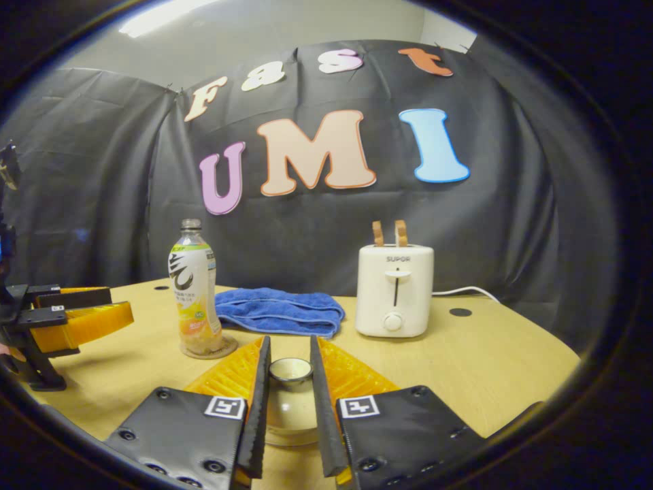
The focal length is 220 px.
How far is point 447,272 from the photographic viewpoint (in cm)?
57.5

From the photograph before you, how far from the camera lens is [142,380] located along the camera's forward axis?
147 mm

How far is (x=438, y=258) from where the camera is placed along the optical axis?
584mm

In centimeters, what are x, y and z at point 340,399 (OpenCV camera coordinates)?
(0.8, 6.8, 6.5)

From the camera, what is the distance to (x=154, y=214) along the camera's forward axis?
2.885 feet

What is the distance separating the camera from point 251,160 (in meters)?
0.75

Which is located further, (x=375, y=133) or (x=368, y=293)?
(x=375, y=133)

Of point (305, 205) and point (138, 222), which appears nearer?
point (305, 205)

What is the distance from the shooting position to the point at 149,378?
0.520 ft

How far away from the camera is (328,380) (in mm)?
87

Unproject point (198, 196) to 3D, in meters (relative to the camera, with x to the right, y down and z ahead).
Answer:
(-0.559, -0.253, 0.828)

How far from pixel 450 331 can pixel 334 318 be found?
0.24 meters

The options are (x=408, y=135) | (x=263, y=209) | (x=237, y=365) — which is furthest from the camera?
(x=263, y=209)

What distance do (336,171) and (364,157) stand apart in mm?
111

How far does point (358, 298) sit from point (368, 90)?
2.762 ft

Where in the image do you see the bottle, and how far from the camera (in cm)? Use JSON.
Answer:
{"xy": [192, 292], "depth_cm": 23.8}

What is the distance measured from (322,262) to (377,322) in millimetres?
397

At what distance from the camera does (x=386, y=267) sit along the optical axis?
0.34 m

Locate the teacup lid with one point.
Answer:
(288, 416)
